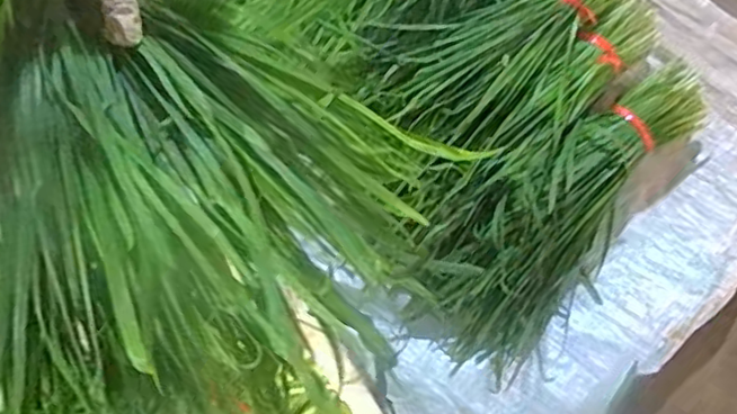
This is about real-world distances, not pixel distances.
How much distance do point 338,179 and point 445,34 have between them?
0.25 metres

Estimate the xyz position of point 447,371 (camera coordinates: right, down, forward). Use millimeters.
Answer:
(106, 219, 915)

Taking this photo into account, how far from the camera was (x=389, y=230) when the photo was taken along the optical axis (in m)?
0.96

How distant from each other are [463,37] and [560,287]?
0.37 meters

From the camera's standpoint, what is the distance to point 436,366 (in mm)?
921

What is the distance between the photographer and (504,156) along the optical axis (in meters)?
0.92

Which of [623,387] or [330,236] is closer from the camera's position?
[623,387]

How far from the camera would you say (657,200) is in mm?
988

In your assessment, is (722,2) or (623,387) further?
(722,2)

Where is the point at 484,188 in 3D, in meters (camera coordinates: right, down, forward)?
(0.154, -0.025, 0.917)

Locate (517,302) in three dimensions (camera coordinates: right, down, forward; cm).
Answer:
(19.5, 12.4, 90.0)

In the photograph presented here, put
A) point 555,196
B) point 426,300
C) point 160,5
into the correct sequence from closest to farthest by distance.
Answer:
point 160,5 < point 555,196 < point 426,300

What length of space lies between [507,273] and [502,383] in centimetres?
14.3

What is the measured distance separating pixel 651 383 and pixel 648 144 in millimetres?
317

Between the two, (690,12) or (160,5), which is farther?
(690,12)

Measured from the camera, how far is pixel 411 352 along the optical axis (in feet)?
3.06

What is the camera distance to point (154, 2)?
0.46m

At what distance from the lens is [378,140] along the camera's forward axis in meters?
0.95

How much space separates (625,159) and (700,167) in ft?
0.55

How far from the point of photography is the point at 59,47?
0.44 metres

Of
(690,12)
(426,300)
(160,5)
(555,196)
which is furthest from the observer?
(690,12)

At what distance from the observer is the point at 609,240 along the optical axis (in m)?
0.97

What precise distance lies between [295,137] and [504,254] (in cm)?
33.2
